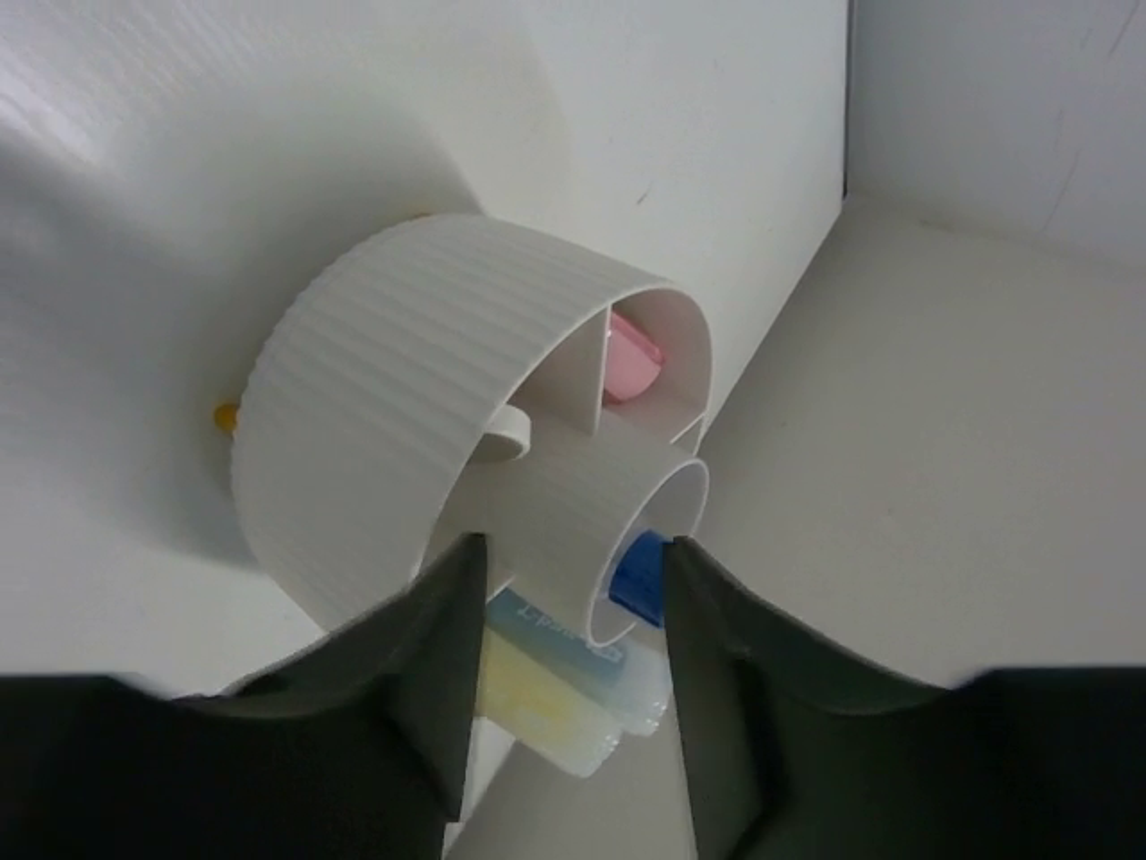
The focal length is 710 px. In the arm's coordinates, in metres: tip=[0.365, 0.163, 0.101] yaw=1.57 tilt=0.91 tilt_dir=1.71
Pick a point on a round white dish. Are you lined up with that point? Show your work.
Round white dish: pixel (387, 404)
Spot straight below the gripper: (243, 339)
Error right in the image ≈ -0.001 m
Error up in the image ≈ 0.011 m (measured in the arm's xy plane; from this camera angle, the point appears below the landing spot)
Image right, in the arm's axes = (cos(yaw), sin(yaw)) = (cos(1.57), sin(1.57)) = (0.001, 1.000)
Image up, in the arm's axes = (-sin(yaw), cos(yaw)) = (-1.000, 0.001)
Move = error right * image right + error up * image up = -0.001 * (0.001, 1.000) + 0.011 * (-1.000, 0.001) = (-0.011, -0.001) m
New position = tip + move = (0.365, 0.163) + (-0.011, -0.001) = (0.354, 0.162) m
Length of the move = sqrt((-0.011)^2 + (-0.001)^2) = 0.011 m
Lined up (within 0.02 m)? 0.011 < 0.02, so yes
